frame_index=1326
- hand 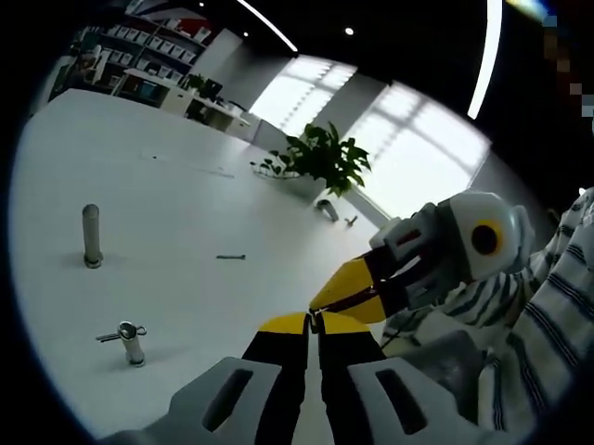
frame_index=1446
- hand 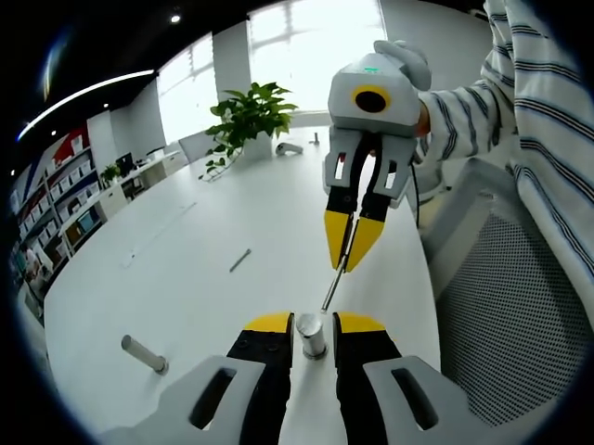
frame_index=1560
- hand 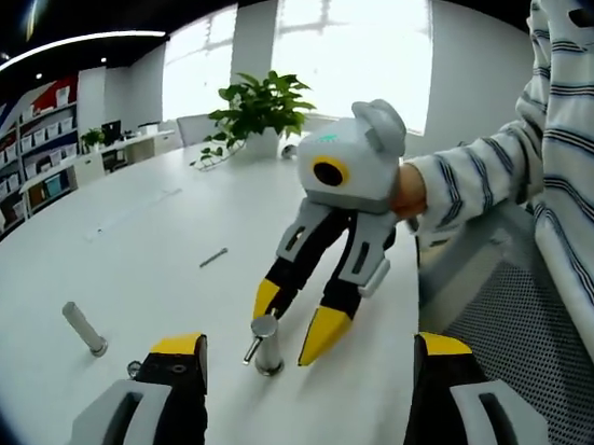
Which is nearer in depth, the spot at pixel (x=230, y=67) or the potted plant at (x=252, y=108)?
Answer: The potted plant at (x=252, y=108) is closer.
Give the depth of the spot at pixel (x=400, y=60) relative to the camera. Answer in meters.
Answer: About 1.69 m.
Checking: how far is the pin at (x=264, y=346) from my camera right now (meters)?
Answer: It's roughly 0.14 m from the lens.
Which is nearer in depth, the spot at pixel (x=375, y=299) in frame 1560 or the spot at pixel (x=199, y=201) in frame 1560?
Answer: Closer: the spot at pixel (x=375, y=299) in frame 1560
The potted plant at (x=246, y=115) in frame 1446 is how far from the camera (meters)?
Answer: 0.67 m or so.
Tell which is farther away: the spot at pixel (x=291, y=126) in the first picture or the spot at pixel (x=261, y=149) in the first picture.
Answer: The spot at pixel (x=291, y=126) in the first picture, by depth.
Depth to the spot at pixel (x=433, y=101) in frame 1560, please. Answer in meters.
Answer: Around 1.73 m.
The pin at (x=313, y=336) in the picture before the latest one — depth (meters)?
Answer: It's 0.13 m away.
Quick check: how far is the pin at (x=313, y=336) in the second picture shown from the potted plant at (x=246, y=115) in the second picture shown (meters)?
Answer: Close to 0.81 m.
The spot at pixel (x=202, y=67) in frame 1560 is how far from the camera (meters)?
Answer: The depth is 2.62 m.
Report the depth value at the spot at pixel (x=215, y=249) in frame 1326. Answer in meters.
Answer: Somewhere near 0.27 m.
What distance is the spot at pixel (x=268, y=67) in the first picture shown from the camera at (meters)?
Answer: Roughly 3.31 m.
